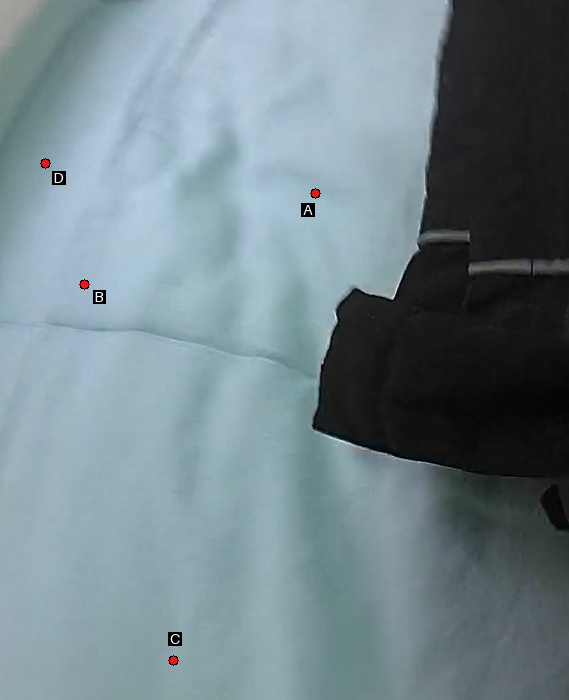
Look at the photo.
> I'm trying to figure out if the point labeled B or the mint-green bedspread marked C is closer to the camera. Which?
Of the mint-green bedspread marked C and the point labeled B, the one nearer the lens is the mint-green bedspread marked C.
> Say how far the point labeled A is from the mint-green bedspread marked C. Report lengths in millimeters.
The distance of the point labeled A from the mint-green bedspread marked C is about 191 mm.
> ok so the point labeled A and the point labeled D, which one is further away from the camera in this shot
Depth comparison of the point labeled A and the point labeled D: the farther is the point labeled D.
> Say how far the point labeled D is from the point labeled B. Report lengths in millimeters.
The 3D distance between the point labeled D and the point labeled B comes to 204 mm.
